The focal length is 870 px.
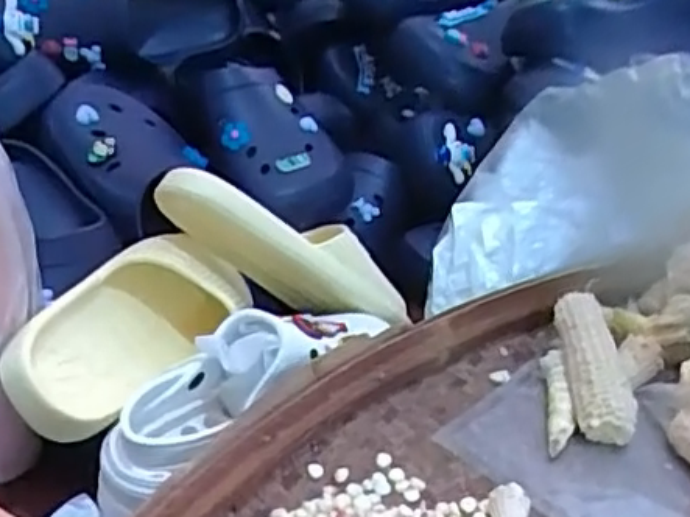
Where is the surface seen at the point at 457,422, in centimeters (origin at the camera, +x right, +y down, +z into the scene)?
(7.8, 11.4, 60.8)

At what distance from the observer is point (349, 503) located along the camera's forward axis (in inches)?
21.22

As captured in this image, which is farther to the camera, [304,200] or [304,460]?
[304,200]

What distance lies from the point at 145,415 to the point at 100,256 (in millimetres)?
126

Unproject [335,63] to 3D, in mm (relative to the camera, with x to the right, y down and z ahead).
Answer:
(-12, -250, 1110)

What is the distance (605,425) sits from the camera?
1.898 ft

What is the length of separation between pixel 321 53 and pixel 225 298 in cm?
53.3

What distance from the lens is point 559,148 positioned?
725 millimetres

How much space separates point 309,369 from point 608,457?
8.28 inches

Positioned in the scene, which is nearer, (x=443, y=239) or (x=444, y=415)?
(x=444, y=415)

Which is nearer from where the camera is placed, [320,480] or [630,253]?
[320,480]

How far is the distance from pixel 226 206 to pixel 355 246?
0.114 metres

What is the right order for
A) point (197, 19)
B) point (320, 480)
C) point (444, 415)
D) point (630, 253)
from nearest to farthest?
point (320, 480) < point (444, 415) < point (630, 253) < point (197, 19)

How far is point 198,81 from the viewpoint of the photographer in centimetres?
84.9

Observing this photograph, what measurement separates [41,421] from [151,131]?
32.4 centimetres

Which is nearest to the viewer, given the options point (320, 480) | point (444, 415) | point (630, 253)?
point (320, 480)

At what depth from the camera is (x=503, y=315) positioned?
66.5 centimetres

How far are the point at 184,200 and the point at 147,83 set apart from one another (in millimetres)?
282

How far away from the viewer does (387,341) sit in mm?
600

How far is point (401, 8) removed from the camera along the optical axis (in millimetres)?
1013

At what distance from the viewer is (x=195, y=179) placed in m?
0.624

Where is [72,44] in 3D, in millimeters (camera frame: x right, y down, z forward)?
(-270, -212, 855)

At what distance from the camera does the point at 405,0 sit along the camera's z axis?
99.1 centimetres
